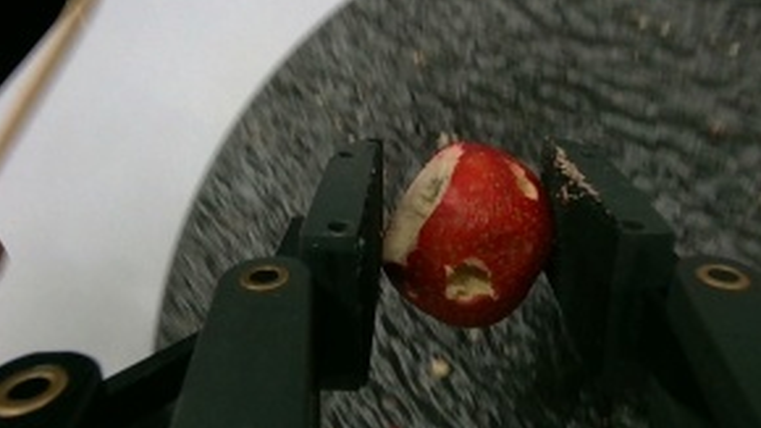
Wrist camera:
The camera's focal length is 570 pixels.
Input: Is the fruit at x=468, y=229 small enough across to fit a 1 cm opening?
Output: No
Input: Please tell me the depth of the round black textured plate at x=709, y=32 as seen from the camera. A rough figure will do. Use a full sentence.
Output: Seen from the camera, the round black textured plate at x=709, y=32 lies at a depth of 14 cm.
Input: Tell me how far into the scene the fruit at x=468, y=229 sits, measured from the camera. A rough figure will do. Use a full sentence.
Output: In camera coordinates, the fruit at x=468, y=229 has a depth of 9 cm.
